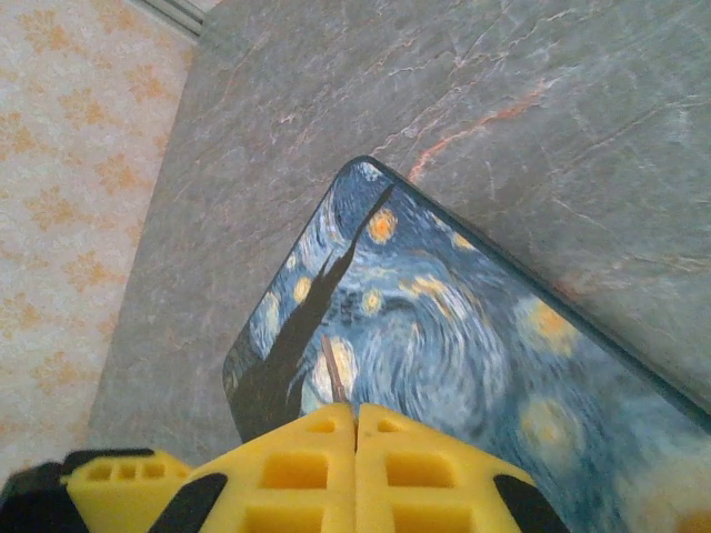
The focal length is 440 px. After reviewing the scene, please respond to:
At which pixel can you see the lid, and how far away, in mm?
[446, 333], 128 mm

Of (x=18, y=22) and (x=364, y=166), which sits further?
(x=18, y=22)

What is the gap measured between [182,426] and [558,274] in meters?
0.33

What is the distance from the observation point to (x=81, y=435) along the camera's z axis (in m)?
0.60

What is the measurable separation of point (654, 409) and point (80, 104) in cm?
69.7

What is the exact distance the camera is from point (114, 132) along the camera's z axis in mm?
607

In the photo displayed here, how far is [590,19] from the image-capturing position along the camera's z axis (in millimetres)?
202

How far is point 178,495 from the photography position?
0.06m

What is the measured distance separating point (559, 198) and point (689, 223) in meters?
0.05

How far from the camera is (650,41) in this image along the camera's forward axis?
18.0cm

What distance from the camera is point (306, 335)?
0.565ft

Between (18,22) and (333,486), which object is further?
(18,22)

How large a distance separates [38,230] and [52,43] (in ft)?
0.79

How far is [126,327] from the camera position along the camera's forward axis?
52.6 centimetres

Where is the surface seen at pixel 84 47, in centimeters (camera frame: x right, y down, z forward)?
(-36.8, -28.9, 57.5)

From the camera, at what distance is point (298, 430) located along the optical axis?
7.9cm

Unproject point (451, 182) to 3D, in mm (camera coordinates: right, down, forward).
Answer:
(50, -43, 235)
